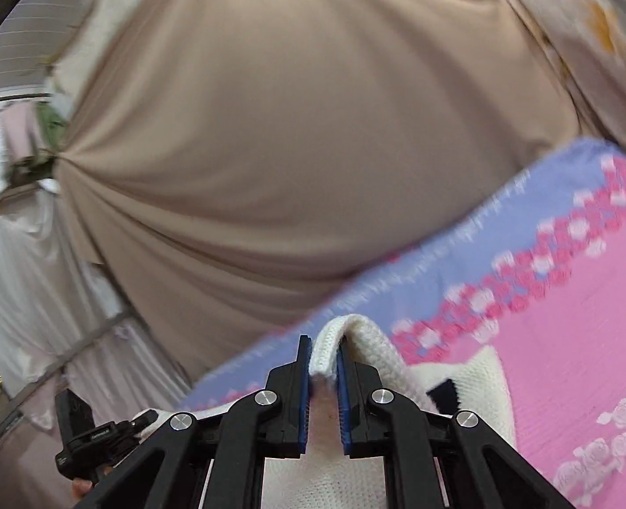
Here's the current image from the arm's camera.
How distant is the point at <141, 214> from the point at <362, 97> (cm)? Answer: roughly 66.0 cm
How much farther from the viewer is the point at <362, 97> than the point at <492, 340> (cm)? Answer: 20.3 cm, approximately.
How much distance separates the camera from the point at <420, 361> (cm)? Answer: Approximately 32.6 cm.
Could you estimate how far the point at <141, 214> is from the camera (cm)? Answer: That's 68.1 cm.
